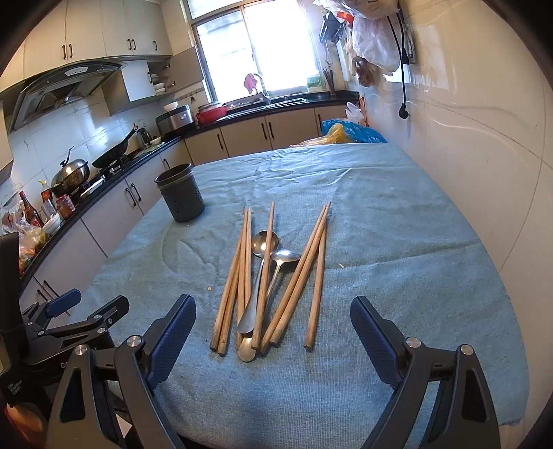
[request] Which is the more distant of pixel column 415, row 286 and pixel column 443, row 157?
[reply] Pixel column 443, row 157.
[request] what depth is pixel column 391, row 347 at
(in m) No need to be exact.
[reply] Around 0.07 m.
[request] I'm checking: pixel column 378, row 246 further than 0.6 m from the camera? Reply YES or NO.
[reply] NO.
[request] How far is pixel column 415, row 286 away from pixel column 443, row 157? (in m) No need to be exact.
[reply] Around 0.42 m.
